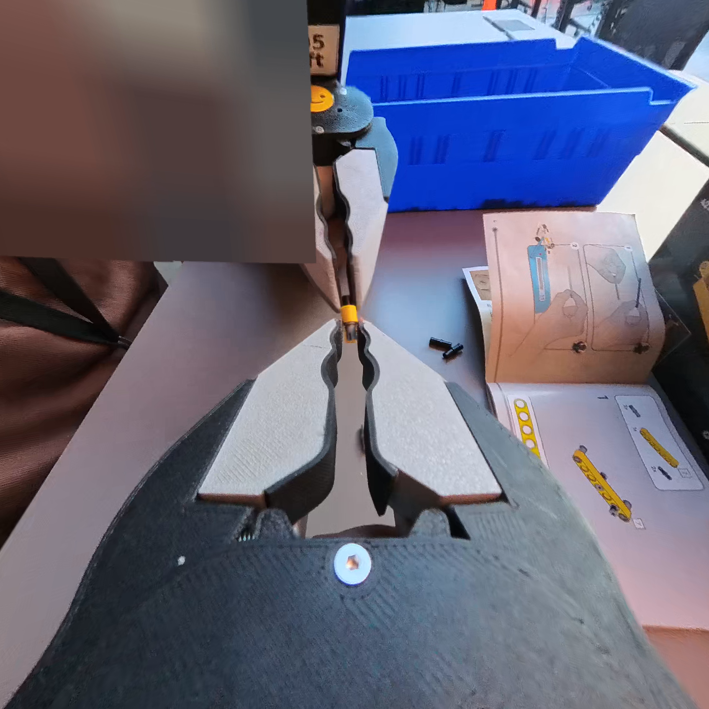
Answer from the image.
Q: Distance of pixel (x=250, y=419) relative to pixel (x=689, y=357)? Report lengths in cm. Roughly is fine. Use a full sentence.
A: The direct distance between pixel (x=689, y=357) and pixel (x=250, y=419) works out to 24 centimeters.
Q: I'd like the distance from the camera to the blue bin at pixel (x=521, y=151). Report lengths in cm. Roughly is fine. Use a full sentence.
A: From where the picture was taken, the blue bin at pixel (x=521, y=151) is about 28 centimeters away.
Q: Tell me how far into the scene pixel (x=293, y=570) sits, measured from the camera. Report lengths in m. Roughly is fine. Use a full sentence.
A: The camera is separated from pixel (x=293, y=570) by 0.05 meters.
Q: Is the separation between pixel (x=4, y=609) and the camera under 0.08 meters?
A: No.
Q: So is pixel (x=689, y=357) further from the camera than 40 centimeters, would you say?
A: No.
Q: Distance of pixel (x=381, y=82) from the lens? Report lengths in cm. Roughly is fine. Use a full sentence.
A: From the lens, pixel (x=381, y=82) is about 40 centimeters away.
